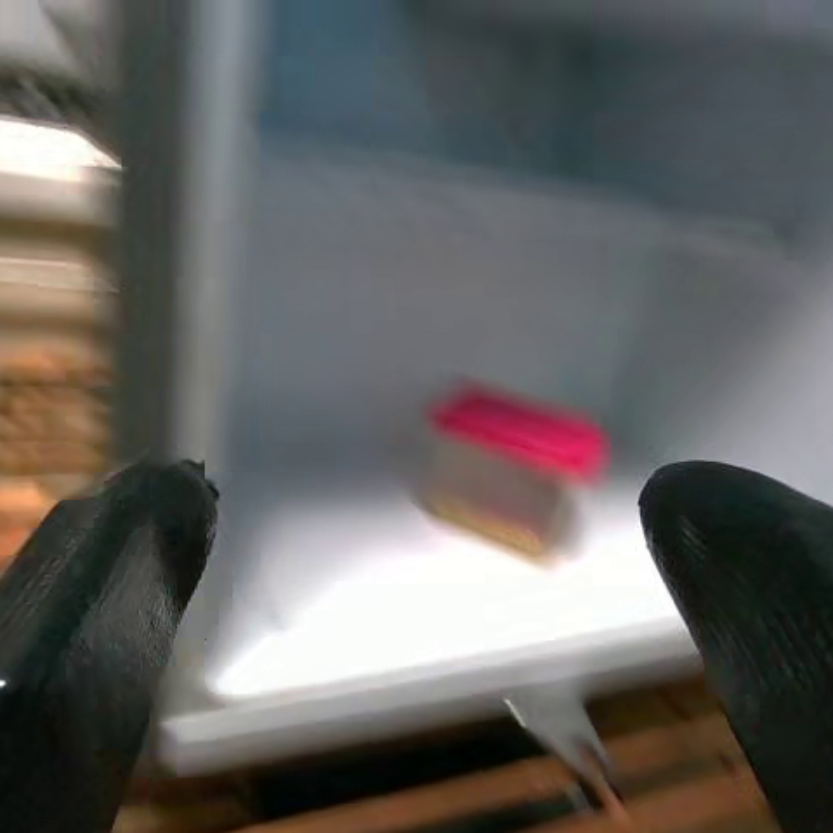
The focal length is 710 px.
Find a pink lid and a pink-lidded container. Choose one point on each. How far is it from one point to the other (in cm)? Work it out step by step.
Pink lid: pixel (542, 438), depth ≈ 38.6 cm
Pink-lidded container: pixel (516, 460), depth ≈ 37.3 cm
Offset across the image ≈ 2.0 cm
Depth offset = 38.6 − 37.3 = 1.3 cm
Straight-line distance = √(offset across the image² + depth offset²) = √(2.0² + 1.3²) = 2.4 cm
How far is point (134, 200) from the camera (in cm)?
18.2
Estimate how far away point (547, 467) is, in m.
0.368
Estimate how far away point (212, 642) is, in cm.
30.5
